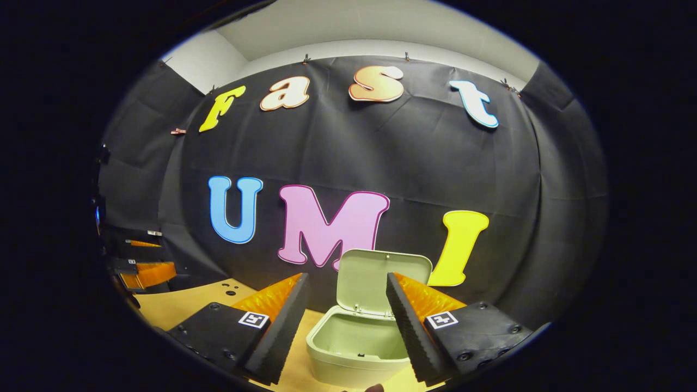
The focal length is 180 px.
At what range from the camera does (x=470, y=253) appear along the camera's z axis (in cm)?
42.7

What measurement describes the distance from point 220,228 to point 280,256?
31.7 centimetres

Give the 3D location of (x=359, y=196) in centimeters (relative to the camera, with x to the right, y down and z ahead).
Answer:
(3.0, -2.0, 49.3)

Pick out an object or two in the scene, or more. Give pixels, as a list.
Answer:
- garbage bin (354,348)

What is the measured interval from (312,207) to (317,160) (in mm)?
164

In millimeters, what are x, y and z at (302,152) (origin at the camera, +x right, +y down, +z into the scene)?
(-150, -184, 528)

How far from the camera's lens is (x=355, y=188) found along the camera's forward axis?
498 mm

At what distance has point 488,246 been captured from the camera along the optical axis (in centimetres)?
41.2

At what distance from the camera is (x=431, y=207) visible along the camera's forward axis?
1.490ft

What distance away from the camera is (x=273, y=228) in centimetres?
55.9

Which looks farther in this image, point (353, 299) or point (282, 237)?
point (282, 237)

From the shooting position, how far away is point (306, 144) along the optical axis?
525 millimetres

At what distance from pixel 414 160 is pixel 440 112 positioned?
22.3 cm

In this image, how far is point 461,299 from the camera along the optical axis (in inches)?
17.36

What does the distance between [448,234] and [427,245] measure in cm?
7.4

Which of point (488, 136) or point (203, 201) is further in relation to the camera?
point (203, 201)

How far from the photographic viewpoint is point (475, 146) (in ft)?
1.370

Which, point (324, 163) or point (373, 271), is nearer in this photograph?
point (373, 271)
